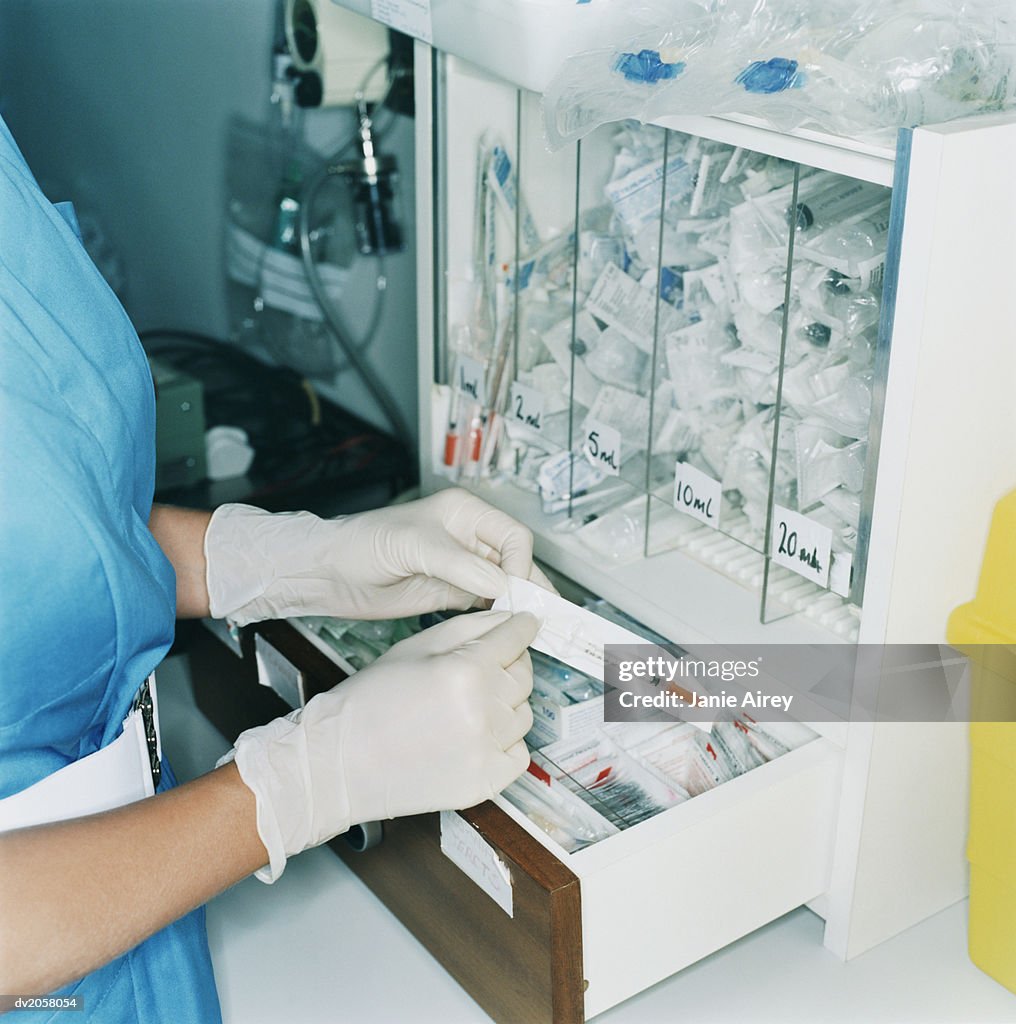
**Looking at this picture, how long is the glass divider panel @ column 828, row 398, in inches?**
~9.8 in.

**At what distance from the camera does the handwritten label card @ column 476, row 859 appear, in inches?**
~40.1 in.

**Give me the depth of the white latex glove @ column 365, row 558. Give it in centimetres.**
~115.5 cm.

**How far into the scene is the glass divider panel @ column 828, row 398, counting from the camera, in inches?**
~42.4 in.

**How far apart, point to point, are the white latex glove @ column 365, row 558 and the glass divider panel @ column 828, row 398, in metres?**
~0.291 m.

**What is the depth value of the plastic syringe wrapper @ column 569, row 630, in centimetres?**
~108.6 cm.

